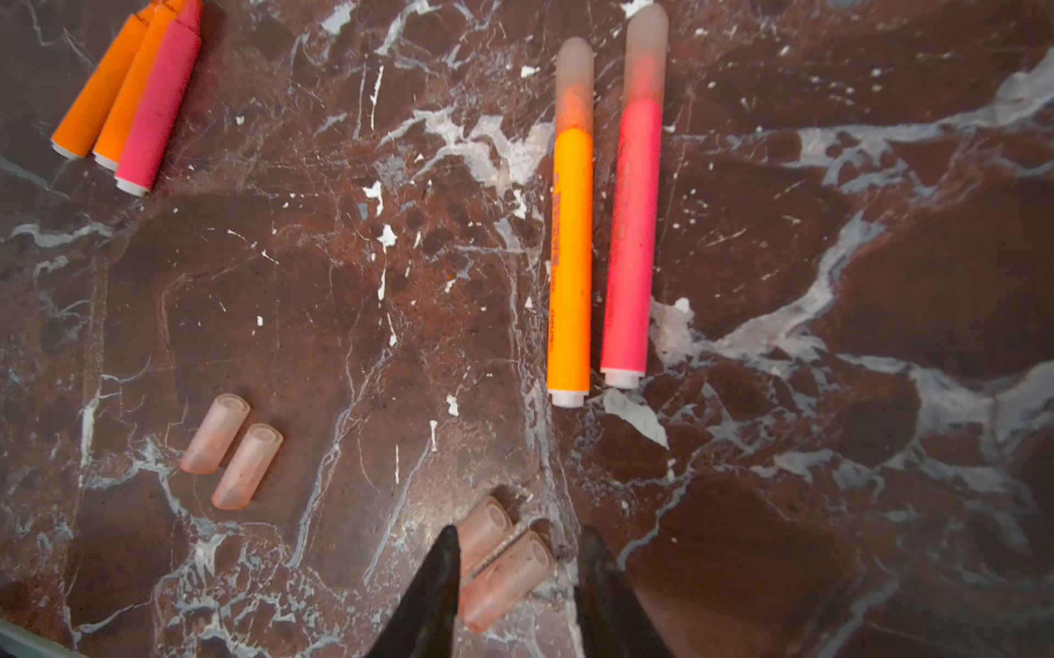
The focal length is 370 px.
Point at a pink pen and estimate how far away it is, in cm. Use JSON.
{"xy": [623, 359], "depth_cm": 12.9}
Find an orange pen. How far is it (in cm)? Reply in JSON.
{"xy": [572, 156], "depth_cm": 14.2}
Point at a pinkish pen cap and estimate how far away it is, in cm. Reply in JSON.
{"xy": [228, 409], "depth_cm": 18.1}
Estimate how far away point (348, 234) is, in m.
0.184
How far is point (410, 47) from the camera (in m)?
0.185
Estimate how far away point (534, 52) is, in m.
0.166
